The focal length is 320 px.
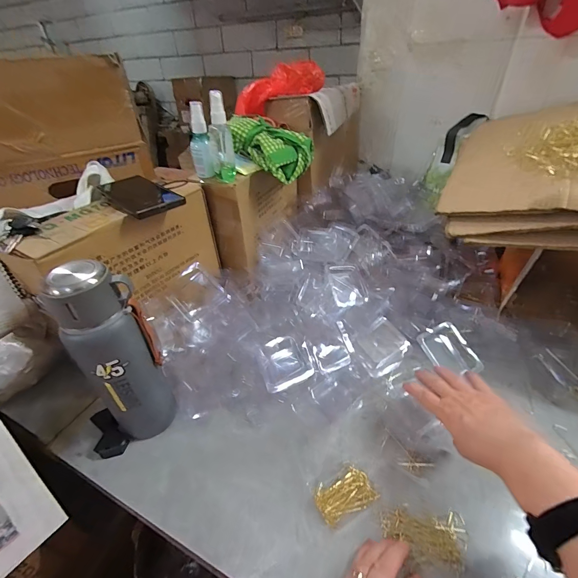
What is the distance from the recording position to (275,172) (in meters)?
0.567

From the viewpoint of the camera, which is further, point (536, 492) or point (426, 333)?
point (426, 333)

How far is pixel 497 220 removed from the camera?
0.502 metres

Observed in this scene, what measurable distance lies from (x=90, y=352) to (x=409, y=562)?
0.425 metres

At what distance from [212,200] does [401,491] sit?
53.4 cm

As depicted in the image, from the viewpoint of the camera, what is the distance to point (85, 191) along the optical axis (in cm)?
54.2

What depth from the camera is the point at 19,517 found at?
380 mm

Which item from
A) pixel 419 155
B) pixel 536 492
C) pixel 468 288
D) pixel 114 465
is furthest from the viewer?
pixel 419 155

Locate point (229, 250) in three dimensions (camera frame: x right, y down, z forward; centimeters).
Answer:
(-12.0, -7.7, 63.8)

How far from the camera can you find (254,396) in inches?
19.94

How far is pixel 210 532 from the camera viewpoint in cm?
38.1

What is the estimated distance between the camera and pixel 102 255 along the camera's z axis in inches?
17.68

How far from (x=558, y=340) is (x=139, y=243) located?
0.752m

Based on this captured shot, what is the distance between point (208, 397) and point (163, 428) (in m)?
0.077

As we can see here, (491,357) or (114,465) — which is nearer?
(114,465)

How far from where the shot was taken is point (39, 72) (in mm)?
510

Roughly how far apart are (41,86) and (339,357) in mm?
670

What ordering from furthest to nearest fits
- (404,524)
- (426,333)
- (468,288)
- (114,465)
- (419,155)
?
(419,155)
(468,288)
(426,333)
(114,465)
(404,524)

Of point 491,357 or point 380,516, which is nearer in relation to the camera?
point 380,516

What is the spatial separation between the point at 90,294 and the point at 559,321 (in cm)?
79.3

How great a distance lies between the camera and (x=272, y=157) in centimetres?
57.0

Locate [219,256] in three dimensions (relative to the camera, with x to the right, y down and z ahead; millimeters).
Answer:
(-142, -66, 643)

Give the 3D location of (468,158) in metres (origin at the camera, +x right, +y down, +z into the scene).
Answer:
(0.365, -0.264, 0.640)
